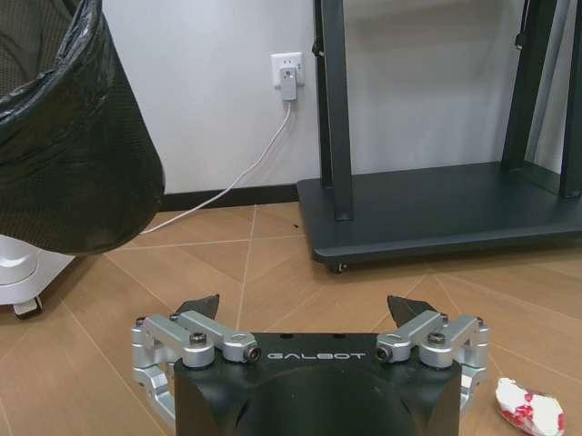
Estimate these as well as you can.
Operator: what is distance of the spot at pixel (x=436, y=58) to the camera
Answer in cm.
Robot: 97.5 cm
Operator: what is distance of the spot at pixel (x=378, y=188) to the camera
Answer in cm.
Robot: 96.0 cm
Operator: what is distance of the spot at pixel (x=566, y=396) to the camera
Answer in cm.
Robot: 47.3 cm
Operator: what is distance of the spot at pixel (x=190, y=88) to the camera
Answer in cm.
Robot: 100.4 cm
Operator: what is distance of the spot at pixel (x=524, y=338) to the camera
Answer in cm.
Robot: 56.6 cm
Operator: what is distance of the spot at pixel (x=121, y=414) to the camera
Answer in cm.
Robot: 49.9 cm
